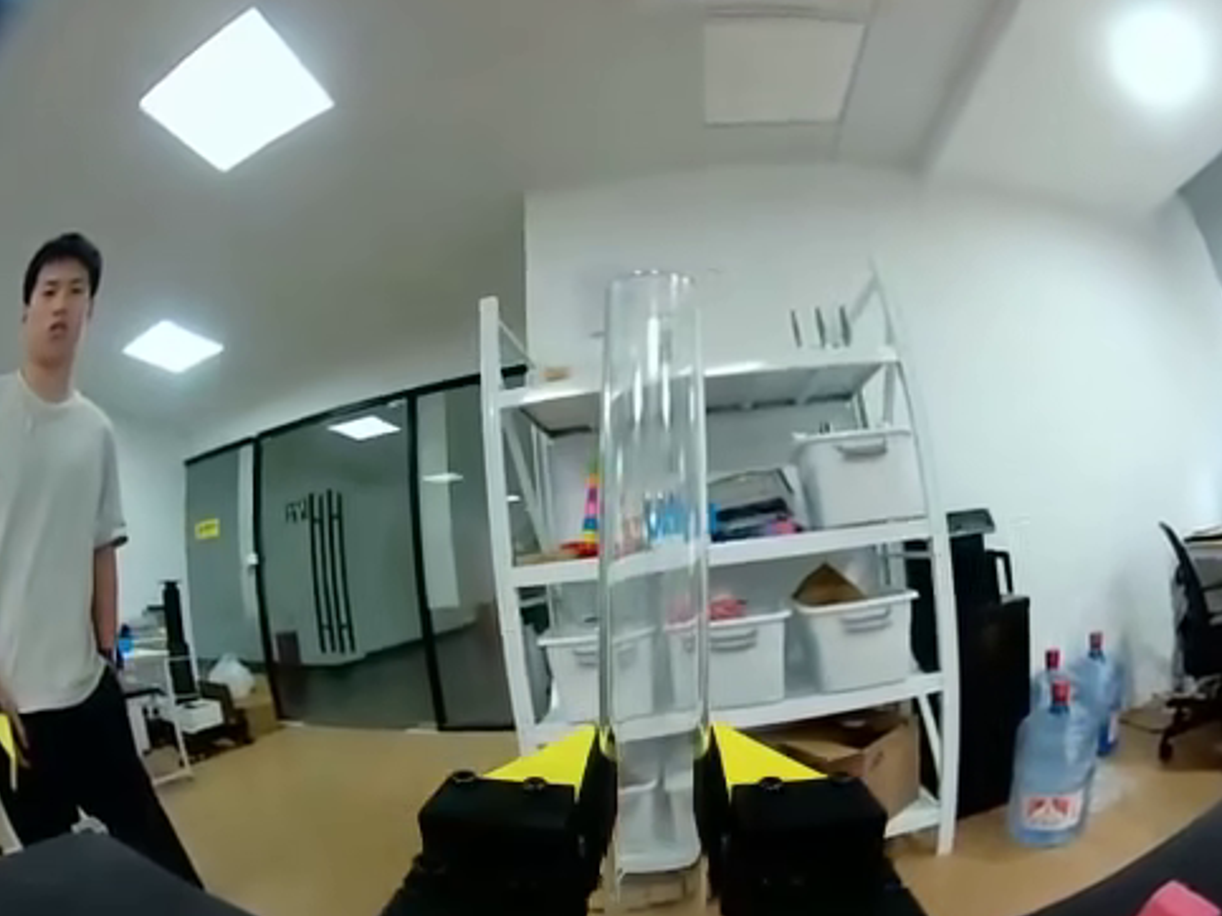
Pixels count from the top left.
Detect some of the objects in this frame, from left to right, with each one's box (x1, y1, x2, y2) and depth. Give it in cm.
- cardboard box: [238, 673, 281, 741], 279.2 cm
- white metal shelf: [498, 349, 898, 435], 148.8 cm
- white metal shelf: [514, 519, 931, 590], 128.6 cm
- white metal shelf: [529, 673, 944, 746], 127.7 cm
- white plastic bin: [668, 610, 789, 709], 127.0 cm
- cardboard box: [759, 711, 921, 817], 123.1 cm
- white plastic bin: [794, 428, 926, 529], 126.5 cm
- white plastic bin: [794, 590, 918, 693], 125.3 cm
- blue water jug: [1007, 676, 1098, 848], 108.3 cm
- blue water jug: [1070, 630, 1123, 757], 140.9 cm

